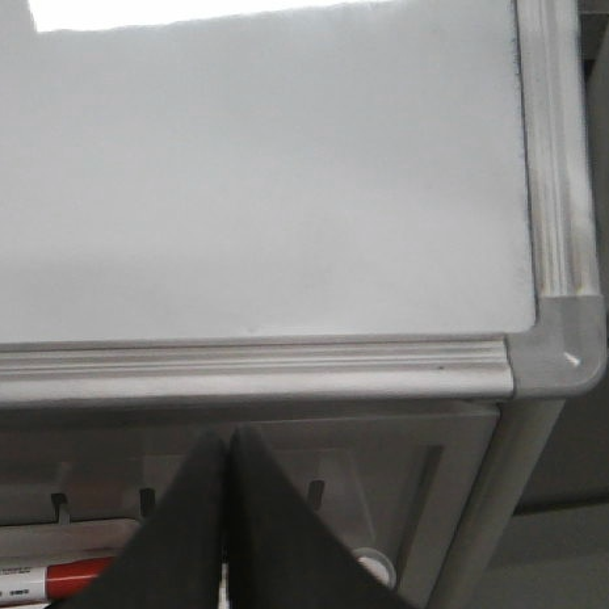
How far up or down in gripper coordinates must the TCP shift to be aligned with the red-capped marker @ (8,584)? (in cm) 15.0cm down
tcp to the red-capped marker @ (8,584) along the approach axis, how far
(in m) 0.130m
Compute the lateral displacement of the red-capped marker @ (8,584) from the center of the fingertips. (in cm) 10.0cm to the left
